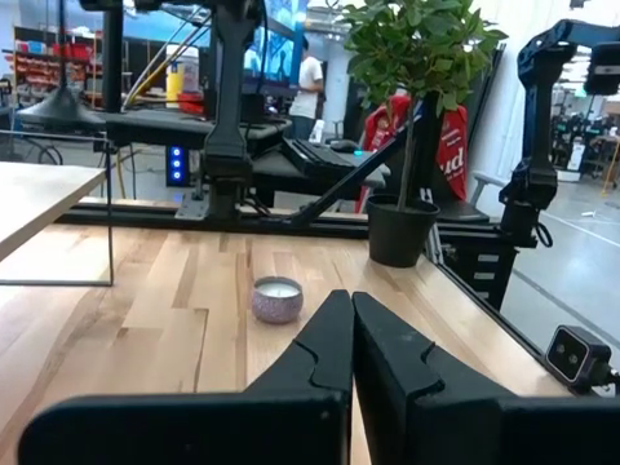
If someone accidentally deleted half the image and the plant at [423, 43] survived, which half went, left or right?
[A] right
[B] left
B
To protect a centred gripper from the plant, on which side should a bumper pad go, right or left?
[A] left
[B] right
B
